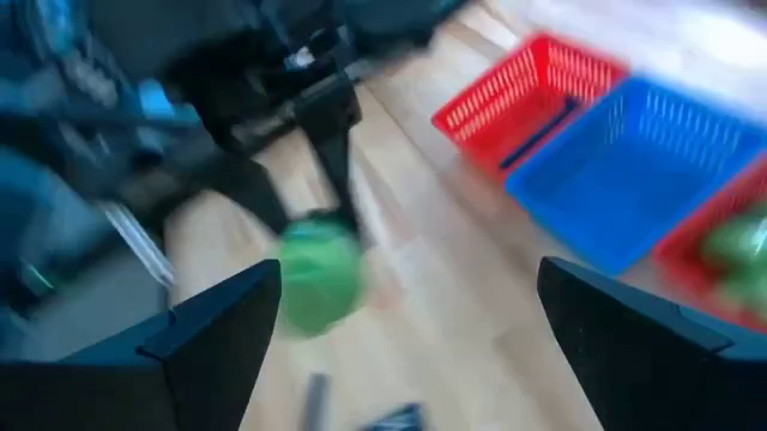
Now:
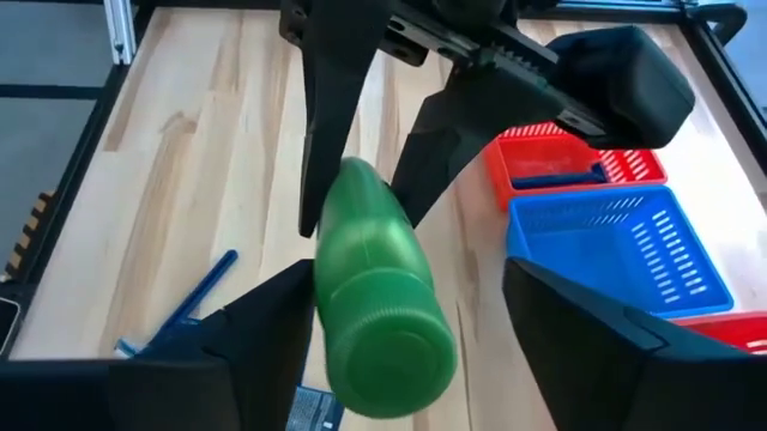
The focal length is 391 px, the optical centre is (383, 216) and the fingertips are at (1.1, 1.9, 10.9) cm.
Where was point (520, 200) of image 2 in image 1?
[513, 177]
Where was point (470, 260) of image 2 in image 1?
[514, 253]
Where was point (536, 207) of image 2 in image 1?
[533, 172]
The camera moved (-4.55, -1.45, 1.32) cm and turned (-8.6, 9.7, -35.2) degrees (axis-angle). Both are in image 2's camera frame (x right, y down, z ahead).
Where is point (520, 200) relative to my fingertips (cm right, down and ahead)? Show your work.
Same point in image 1: (513, 177)
Lens distortion: small
Corrected for the turn = (513, 177) rotated by (8.6, -9.7, 35.2) degrees = (463, 184)
Shift in x = 463 - 520 = -57 px
Pixels from centre = 463 - 383 = 80 px
Depth = (focal length * move right - pixels from centre * move ahead) / shift = (391 * (-4.55) - 80 * 1.32) / (-57) = (-1779.05 - 105.6) / (-57) = -1884.65 / (-57) = 33.1 cm
Right of the camera = (x - centre x) * depth / focal length = (520 - 383) * 33.1 / 391 = 11.6 cm
Down from the camera = (y - centre y) * depth / focal length = (200 - 216) * 33.1 / 391 = -1.4 cm
Offset = (right, down, depth) - fingertips = (11.6, -1.4, 33.1) - (1.1, 1.9, 10.9) = (10.5, -3.3, 22.2) cm
Between the fingers? no
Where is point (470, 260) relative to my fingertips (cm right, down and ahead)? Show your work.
Same point in image 1: (514, 253)
Lens distortion: small
Corrected for the turn = (514, 253) rotated by (8.6, -9.7, 35.2) degrees = (421, 243)
Shift in x = 421 - 470 = -49 px
Pixels from centre = 421 - 383 = 38 px
Depth = (focal length * move right - pixels from centre * move ahead) / shift = (391 * (-4.55) - 38 * 1.32) / (-49) = (-1779.05 - 50.16) / (-49) = -1829.21 / (-49) = 37.3 cm
Right of the camera = (x - centre x) * depth / focal length = (470 - 383) * 37.3 / 391 = 8.3 cm
Down from the camera = (y - centre y) * depth / focal length = (260 - 216) * 37.3 / 391 = 4.2 cm
Offset = (right, down, depth) - fingertips = (8.3, 4.2, 37.3) - (1.1, 1.9, 10.9) = (7.2, 2.3, 26.4) cm
Between the fingers? no
